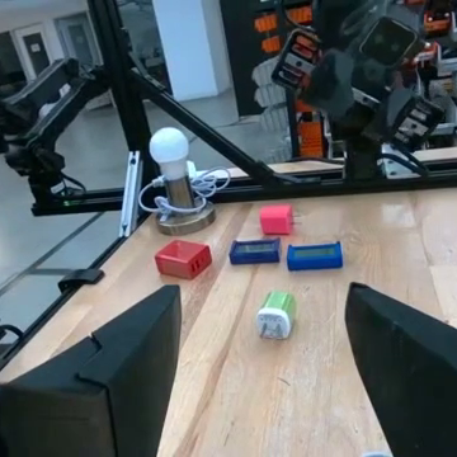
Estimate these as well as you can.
- What is the longest measurement of the red block located at (183, 258) in cm? Round it.
- Approximately 7 cm.
- How far away does the red block located at (183, 258) sit from the point where this was shot in cm? Round it.
- Approximately 50 cm.
